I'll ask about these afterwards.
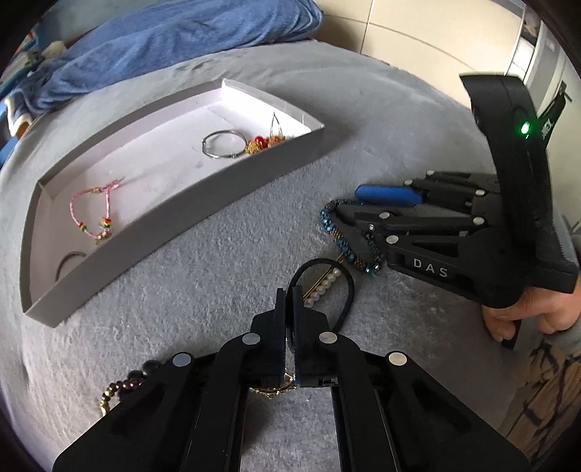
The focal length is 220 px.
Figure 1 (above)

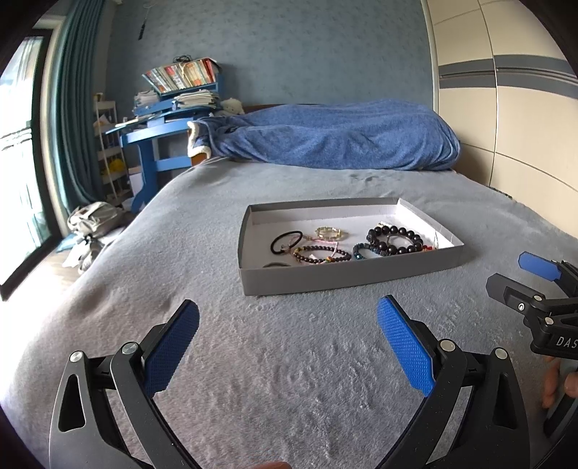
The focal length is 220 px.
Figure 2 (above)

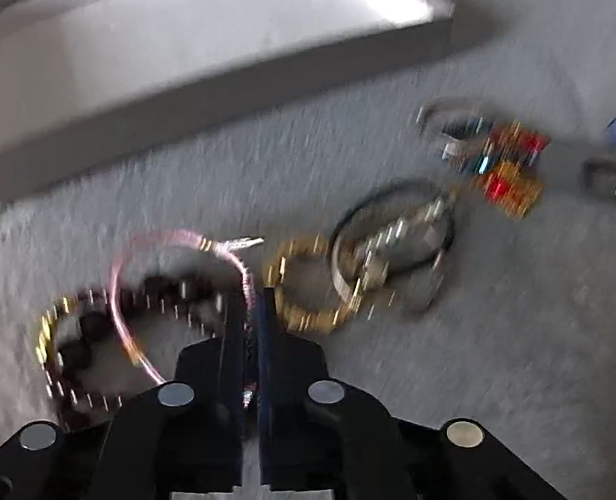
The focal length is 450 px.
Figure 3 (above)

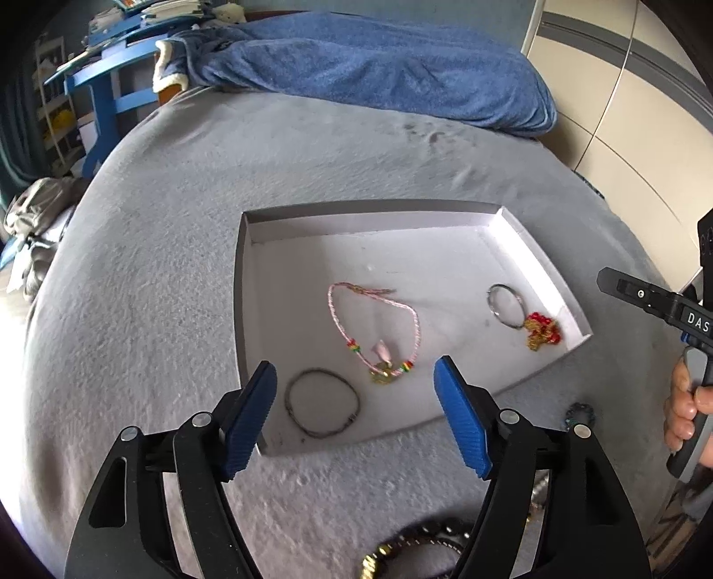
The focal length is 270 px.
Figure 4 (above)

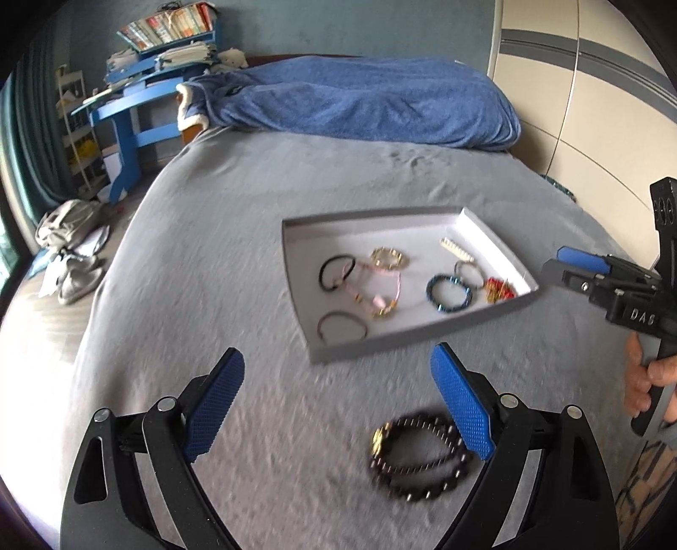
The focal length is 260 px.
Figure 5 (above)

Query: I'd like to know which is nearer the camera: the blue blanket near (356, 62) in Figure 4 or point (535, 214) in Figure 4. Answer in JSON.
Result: {"value": "point (535, 214) in Figure 4"}
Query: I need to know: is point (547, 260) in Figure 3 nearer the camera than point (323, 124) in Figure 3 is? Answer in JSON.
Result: {"value": true}
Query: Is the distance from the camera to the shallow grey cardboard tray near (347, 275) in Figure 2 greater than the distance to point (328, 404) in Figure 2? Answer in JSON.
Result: {"value": true}
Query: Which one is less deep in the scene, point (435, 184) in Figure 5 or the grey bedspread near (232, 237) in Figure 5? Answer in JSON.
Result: {"value": "grey bedspread near (232, 237) in Figure 5"}
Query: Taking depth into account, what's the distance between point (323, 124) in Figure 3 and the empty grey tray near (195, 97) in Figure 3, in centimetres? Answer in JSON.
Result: {"value_cm": 6.8}
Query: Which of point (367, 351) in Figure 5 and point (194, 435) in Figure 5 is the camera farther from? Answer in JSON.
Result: {"value": "point (367, 351) in Figure 5"}
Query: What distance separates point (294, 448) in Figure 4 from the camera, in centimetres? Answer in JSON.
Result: {"value_cm": 14.3}
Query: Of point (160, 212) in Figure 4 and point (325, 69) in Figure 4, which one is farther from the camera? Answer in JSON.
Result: {"value": "point (325, 69) in Figure 4"}
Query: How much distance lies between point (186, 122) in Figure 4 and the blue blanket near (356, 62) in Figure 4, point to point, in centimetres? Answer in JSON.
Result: {"value_cm": 52.6}
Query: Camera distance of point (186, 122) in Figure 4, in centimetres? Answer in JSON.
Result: {"value_cm": 39.1}
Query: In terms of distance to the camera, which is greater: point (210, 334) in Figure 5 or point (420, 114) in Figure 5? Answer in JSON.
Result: {"value": "point (420, 114) in Figure 5"}
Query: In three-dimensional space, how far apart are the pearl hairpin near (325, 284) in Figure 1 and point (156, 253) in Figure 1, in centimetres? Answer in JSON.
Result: {"value_cm": 11.8}
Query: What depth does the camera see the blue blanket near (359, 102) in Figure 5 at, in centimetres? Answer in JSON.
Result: {"value_cm": 78.2}
